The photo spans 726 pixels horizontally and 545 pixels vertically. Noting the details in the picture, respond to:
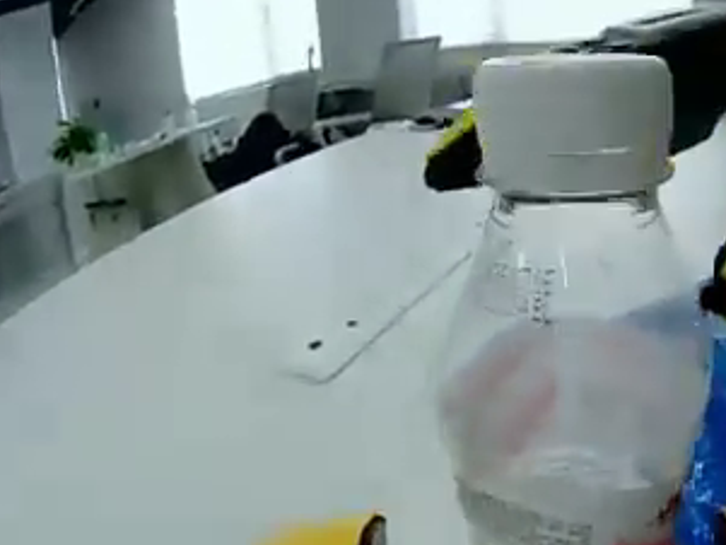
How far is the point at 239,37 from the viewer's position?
363.6 cm

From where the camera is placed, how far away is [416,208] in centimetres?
60.0

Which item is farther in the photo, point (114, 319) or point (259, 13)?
point (259, 13)

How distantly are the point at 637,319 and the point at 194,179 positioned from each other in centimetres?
332.9

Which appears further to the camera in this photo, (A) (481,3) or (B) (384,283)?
(A) (481,3)

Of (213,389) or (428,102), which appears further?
(428,102)

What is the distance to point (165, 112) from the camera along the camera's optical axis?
4487 millimetres

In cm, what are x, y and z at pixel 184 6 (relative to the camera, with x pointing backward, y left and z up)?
(-388.9, 175.0, 226.6)

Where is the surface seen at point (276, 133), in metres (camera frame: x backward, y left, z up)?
(-2.572, 0.481, 0.703)

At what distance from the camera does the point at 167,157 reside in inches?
128.35

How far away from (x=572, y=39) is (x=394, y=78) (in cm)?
91.4

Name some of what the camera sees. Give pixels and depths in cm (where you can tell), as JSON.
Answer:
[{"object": "flat white strip", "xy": [377, 326], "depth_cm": 36.8}, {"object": "white cap", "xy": [575, 121], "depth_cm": 6.4}, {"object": "white table", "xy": [121, 432], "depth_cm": 32.1}, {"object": "water bottle", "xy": [560, 432]}]

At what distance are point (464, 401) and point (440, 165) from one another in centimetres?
5.7

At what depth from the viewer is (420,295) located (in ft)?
1.305

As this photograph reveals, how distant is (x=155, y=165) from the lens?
3.426 metres

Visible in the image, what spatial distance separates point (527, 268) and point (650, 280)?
0.064 ft

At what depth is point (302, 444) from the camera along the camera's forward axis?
272 mm

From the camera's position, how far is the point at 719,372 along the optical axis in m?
0.163
